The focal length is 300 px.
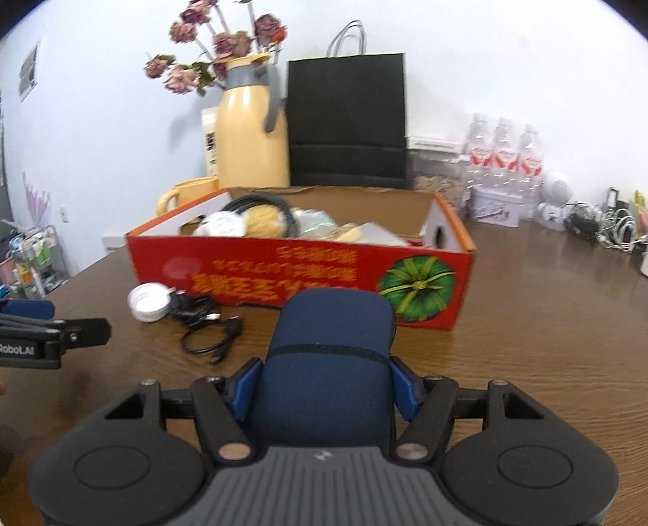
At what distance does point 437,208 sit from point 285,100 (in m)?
0.423

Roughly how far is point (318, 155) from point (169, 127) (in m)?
0.548

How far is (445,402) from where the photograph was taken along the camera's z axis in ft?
0.254

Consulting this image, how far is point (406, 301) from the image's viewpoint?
0.227 metres

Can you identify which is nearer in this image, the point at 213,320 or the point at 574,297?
the point at 213,320

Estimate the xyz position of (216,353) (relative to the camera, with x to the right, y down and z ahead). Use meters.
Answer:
(-0.079, 0.045, 0.209)

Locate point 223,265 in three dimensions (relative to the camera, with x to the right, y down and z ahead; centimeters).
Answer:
(-8.7, -2.3, 24.7)

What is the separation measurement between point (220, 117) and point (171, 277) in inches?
13.95

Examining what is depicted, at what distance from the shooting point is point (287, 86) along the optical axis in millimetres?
528

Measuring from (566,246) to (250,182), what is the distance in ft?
1.986

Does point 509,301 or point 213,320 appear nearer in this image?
point 213,320

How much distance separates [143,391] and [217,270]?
0.186 meters

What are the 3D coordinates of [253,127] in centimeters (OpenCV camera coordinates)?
(-12.2, -28.2, 45.0)

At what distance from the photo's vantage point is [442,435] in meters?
0.062

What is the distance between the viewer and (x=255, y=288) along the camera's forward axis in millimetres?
252

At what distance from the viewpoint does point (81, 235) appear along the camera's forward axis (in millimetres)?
1113

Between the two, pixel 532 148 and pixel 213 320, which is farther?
pixel 532 148

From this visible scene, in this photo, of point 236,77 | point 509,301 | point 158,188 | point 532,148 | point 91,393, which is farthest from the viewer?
point 158,188

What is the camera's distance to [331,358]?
116mm

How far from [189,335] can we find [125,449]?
19.9 centimetres

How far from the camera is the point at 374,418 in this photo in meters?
0.102

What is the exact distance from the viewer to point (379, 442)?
0.319ft

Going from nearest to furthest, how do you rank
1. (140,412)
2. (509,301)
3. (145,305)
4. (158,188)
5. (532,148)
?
(140,412) < (145,305) < (509,301) < (532,148) < (158,188)
